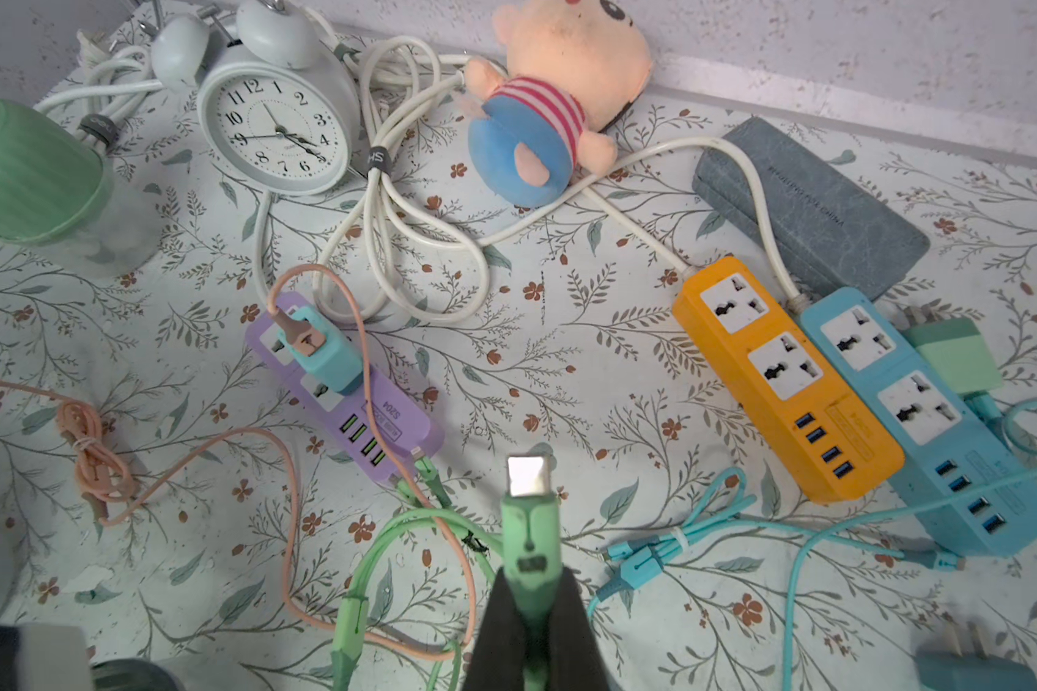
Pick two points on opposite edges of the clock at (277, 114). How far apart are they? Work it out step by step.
True span ≈ 12.2 cm
Opposite edges: (242, 173), (320, 43)
Apparent span = √((320 - 242)² + (173 - 43)²) = 152 px
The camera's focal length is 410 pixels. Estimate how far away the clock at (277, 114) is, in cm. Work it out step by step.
Distance from the camera = focal length × true span / apparent span = 410 × 12.2 / 152 = 32.9 cm
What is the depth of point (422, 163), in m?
0.39
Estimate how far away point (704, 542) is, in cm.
25.8
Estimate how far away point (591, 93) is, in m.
0.32
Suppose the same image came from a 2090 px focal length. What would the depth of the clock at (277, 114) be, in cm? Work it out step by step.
Distance from the camera = focal length × true span / apparent span = 2090 × 12.2 / 152 = 167.8 cm
